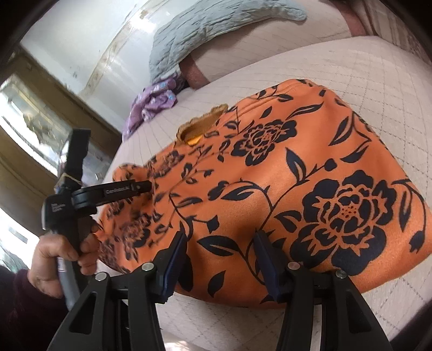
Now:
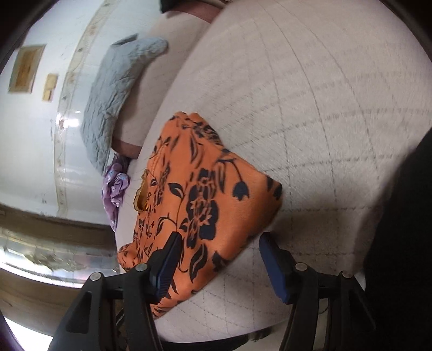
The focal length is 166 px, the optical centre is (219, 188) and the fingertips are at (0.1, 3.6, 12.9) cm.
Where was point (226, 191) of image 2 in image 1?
[406, 231]
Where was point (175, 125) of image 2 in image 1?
[314, 91]
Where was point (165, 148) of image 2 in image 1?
[275, 101]
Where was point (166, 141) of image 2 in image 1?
[282, 97]
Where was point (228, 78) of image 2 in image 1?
[378, 101]
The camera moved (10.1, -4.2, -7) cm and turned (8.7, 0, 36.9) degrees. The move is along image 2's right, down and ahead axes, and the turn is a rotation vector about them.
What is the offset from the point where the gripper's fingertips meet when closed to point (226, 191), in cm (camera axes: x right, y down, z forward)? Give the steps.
In image 1: (406, 231)
Lens distortion: too large to triangulate
Depth by eye ≈ 13.0 cm
Right of the camera = (x - centre x) · depth / focal length = (226 - 219) · 13.0 / 166 = 0.5 cm
Down from the camera = (y - centre y) · depth / focal length = (191 - 188) · 13.0 / 166 = 0.2 cm
Offset = (right, down, depth) - fingertips = (0.5, 0.2, 13.0) - (0.1, 3.6, 12.9) = (0.4, -3.4, 0.1) cm
Between the fingers? no
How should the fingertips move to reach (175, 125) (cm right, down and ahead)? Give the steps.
In image 1: (314, 91)
Lens distortion: too large to triangulate
Depth by eye ≈ 25.6 cm
Right of the camera ≈ -7.4 cm
Down from the camera ≈ -10.7 cm
Offset = (right, down, depth) - fingertips = (-7.4, -10.7, 25.6) - (0.1, 3.6, 12.9) = (-7.5, -14.3, 12.7) cm
Between the fingers? no
